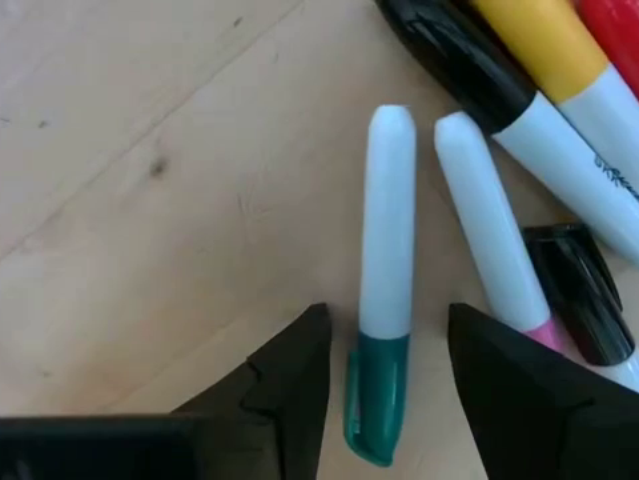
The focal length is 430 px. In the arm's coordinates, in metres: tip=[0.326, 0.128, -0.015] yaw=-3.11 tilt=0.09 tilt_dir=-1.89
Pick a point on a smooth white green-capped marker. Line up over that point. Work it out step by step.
Smooth white green-capped marker: pixel (381, 267)
Spot straight below the gripper: (385, 319)
Offset right in the picture: about -0.002 m
Offset up in the picture: about 0.019 m
Picture right, in the arm's axes = (cos(yaw), sin(yaw)) = (cos(-3.11), sin(-3.11)) = (-1.000, -0.032)
Picture up, in the arm's axes = (-sin(yaw), cos(yaw)) = (0.032, -1.000)
Move = offset right * picture right + offset up * picture up = -0.002 * (-1.000, -0.032) + 0.019 * (0.032, -1.000) = (0.003, -0.019) m
Target = tip + move = (0.326, 0.128) + (0.003, -0.019) = (0.329, 0.109) m
Length of the move = sqrt(0.003^2 + (-0.019)^2) = 0.019 m
Lined up before moving (within 0.02 m)? 0.019 < 0.02, so yes
